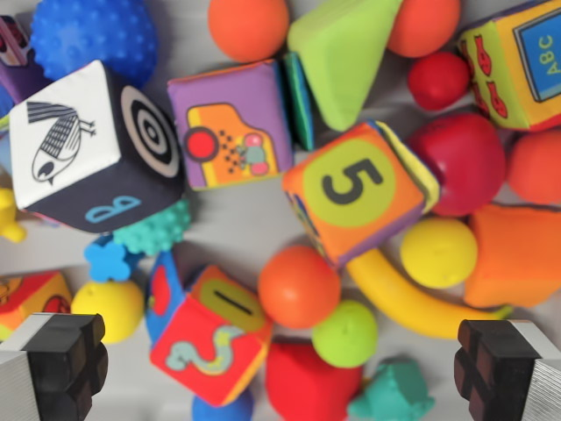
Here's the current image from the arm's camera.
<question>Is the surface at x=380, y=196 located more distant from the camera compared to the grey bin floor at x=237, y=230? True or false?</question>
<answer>False</answer>
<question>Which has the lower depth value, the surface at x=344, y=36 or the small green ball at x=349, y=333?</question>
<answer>The surface at x=344, y=36</answer>
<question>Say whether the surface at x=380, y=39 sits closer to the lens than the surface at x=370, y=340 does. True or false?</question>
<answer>True</answer>
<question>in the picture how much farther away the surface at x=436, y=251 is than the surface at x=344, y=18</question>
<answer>Roughly 7.6 cm</answer>
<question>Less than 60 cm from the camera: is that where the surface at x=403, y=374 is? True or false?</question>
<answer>True</answer>
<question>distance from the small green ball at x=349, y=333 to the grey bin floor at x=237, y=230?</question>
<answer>Roughly 13.7 cm</answer>
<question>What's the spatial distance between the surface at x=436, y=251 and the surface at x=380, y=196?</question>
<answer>Roughly 8.9 cm</answer>
